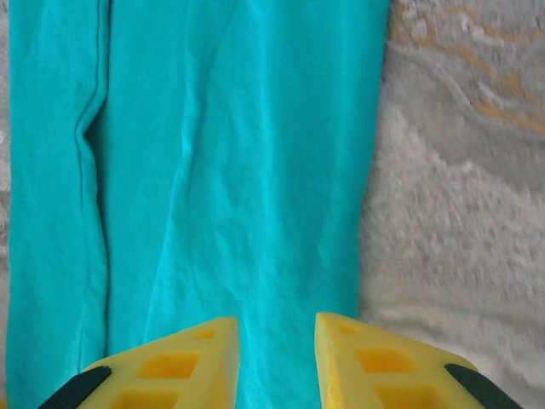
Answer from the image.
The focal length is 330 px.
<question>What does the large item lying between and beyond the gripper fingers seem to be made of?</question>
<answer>It seems to be made of soft fabric.</answer>
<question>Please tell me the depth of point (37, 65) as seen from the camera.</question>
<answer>approx. 21.0 centimeters</answer>
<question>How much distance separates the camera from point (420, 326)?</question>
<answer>approx. 11.1 centimeters</answer>
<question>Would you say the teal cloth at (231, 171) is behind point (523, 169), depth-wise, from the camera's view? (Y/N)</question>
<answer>Y</answer>
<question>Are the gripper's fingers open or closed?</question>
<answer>The gripper's fingers are open, with a gap between them.</answer>
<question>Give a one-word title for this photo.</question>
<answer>Cloth</answer>
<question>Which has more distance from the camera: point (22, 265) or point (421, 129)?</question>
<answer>point (22, 265)</answer>
